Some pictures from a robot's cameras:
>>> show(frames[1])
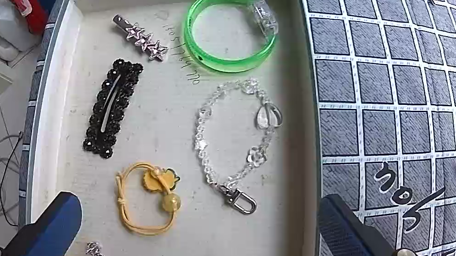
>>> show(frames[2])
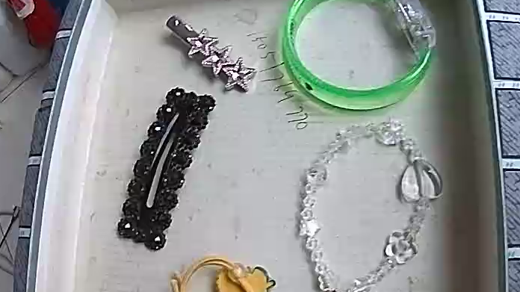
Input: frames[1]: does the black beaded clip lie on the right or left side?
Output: left
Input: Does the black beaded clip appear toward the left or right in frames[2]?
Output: left
